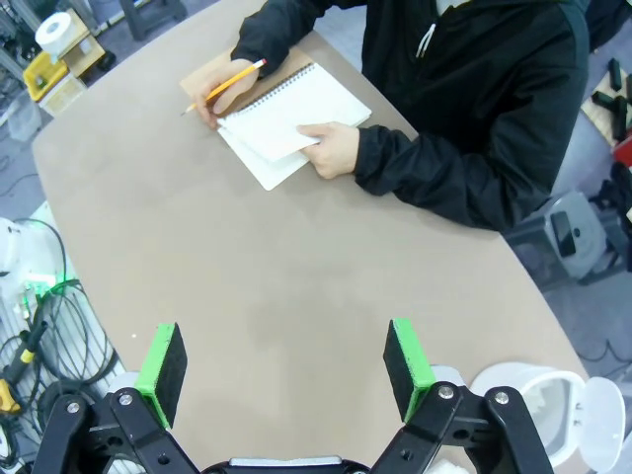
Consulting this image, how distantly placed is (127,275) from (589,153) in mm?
2102

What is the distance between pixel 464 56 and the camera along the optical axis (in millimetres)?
429

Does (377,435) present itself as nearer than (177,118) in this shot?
Yes

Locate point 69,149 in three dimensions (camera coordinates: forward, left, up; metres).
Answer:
(0.560, 0.477, 0.185)

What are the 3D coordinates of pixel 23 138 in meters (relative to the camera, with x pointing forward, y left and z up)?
(1.529, 1.725, 0.628)

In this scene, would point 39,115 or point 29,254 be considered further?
point 39,115

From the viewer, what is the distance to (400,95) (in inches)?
22.61

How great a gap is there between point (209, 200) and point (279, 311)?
0.200 m

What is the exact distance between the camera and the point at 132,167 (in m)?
0.549

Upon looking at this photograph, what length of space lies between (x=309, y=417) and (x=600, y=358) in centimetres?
166.6

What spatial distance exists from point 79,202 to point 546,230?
126.5 cm

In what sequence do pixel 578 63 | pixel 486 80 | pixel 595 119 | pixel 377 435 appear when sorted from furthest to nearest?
pixel 595 119
pixel 377 435
pixel 486 80
pixel 578 63

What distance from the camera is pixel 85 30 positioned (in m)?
1.306

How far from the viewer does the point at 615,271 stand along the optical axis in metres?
1.136

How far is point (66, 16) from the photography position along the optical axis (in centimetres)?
121.0

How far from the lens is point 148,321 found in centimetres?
50.1

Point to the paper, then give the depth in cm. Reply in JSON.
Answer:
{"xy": [281, 118], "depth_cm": 55.6}

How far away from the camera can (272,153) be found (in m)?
0.531
